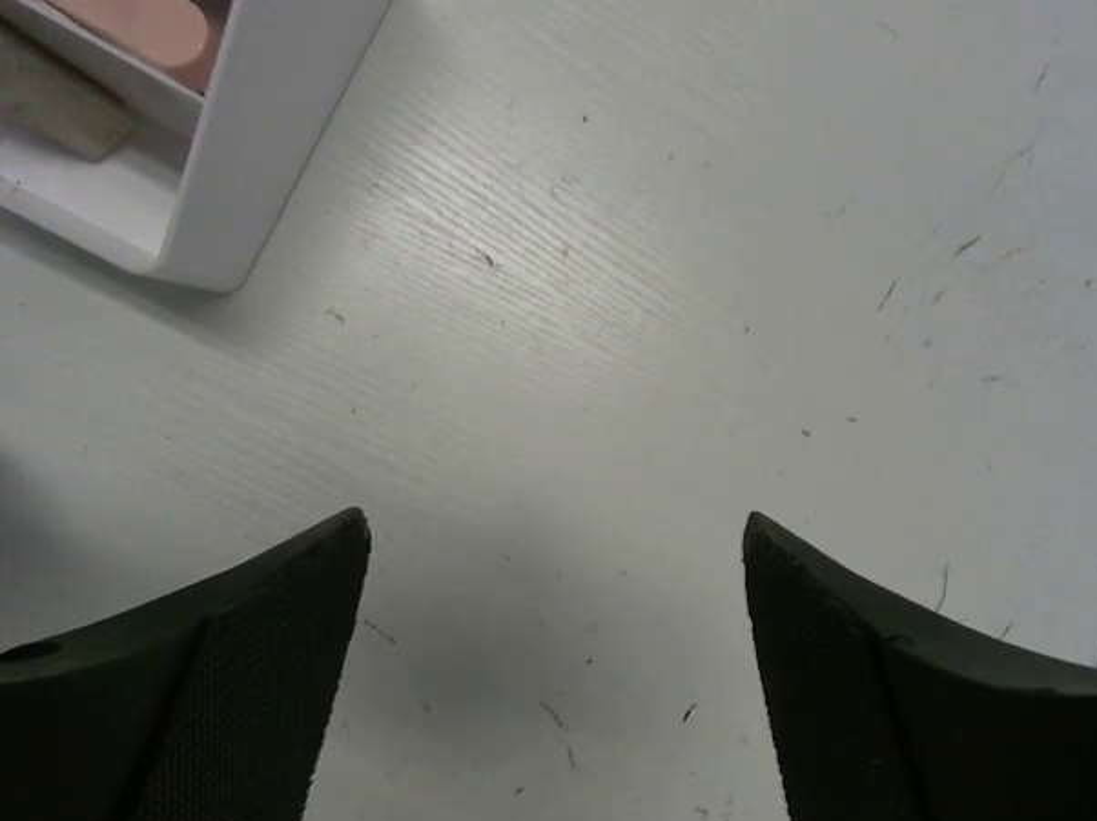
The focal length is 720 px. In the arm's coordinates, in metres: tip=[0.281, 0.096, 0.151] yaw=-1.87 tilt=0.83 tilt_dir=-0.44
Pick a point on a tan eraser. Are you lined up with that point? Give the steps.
Tan eraser: pixel (46, 95)
Spot straight below the gripper: (514, 465)
Error right in the image: about -0.149 m
Error up in the image: about 0.118 m
Image right, in the arm's axes = (cos(yaw), sin(yaw)) = (cos(-1.87), sin(-1.87)) = (-0.295, -0.956)
Image up, in the arm's axes = (-sin(yaw), cos(yaw)) = (0.956, -0.295)
Move = error right * image right + error up * image up = -0.149 * (-0.295, -0.956) + 0.118 * (0.956, -0.295) = (0.157, 0.108) m
Goal = tip + move = (0.281, 0.096) + (0.157, 0.108) = (0.438, 0.204) m
Length of the move = sqrt(0.157^2 + 0.108^2) = 0.191 m
Lined up (within 0.02 m)? 0.191 >= 0.02, so no
